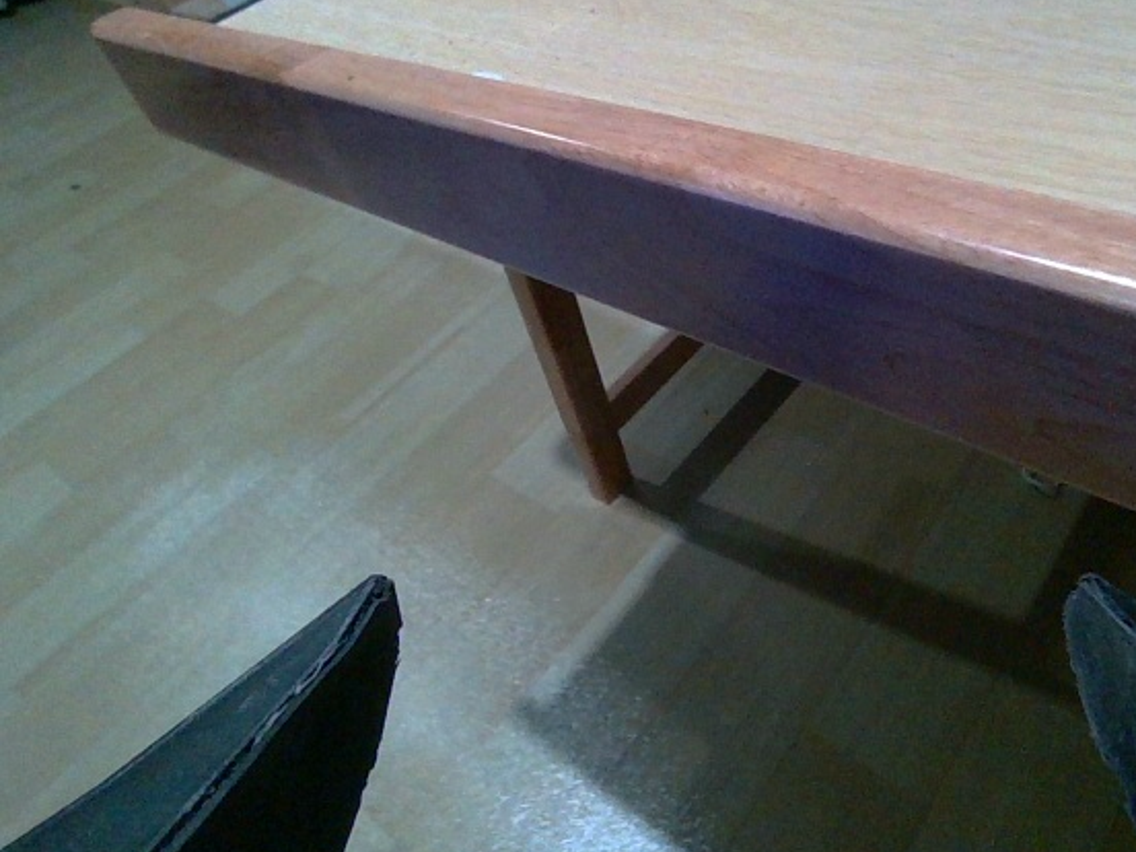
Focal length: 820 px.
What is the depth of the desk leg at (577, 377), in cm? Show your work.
Physical size ≈ 5.5 cm
Endpoints: (549, 388), (597, 370)
Apparent size = √((597 - 549)² + (388 - 370)²) = 51 px
Depth = focal length × physical size / apparent size = 820 × 5.5 / 51 = 88.4 cm
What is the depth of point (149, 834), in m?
0.060
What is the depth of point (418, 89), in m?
0.213
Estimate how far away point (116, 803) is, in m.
0.063
